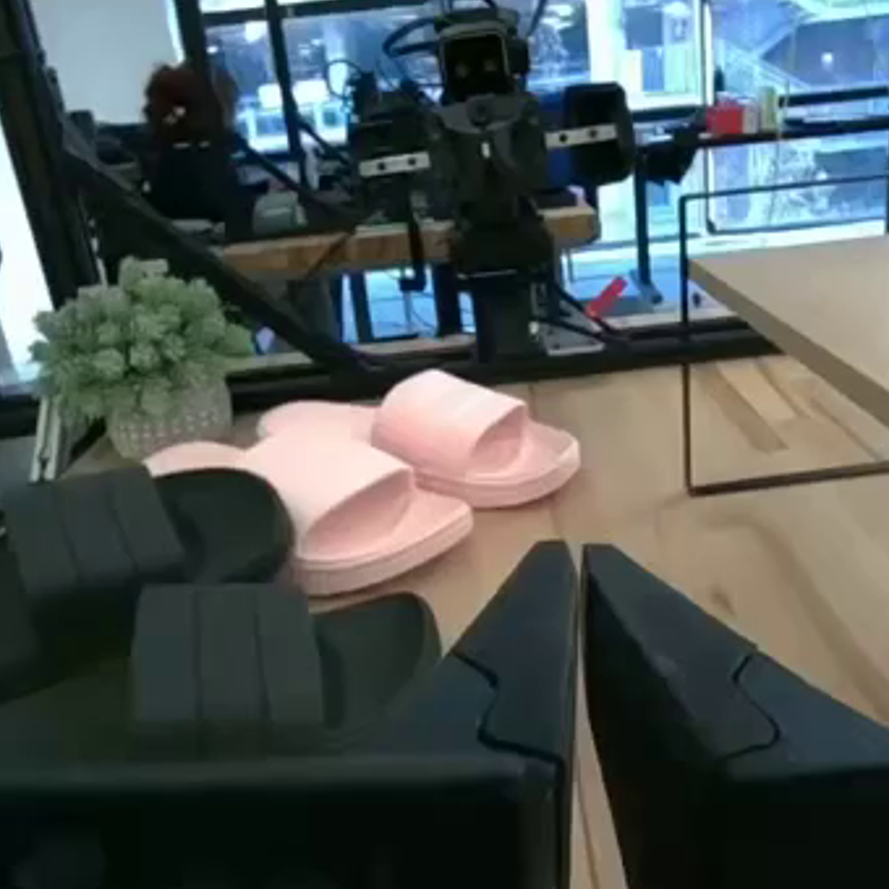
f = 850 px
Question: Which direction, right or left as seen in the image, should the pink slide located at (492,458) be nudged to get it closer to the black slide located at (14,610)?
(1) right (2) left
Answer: (2)

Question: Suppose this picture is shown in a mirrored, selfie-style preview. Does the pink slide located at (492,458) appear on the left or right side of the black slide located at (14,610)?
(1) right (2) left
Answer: (2)

